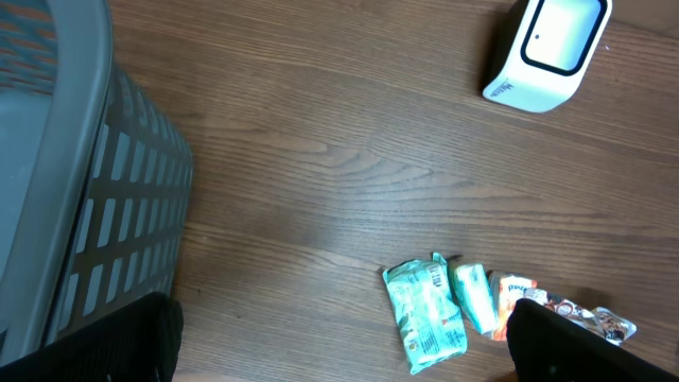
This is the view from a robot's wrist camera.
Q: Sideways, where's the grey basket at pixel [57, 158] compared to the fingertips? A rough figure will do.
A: 4 in to the left to line up with the grey basket.
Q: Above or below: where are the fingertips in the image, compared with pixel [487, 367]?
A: In the image, the fingertips are above pixel [487, 367].
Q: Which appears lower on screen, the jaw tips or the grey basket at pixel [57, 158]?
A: The jaw tips are lower in the camera image.
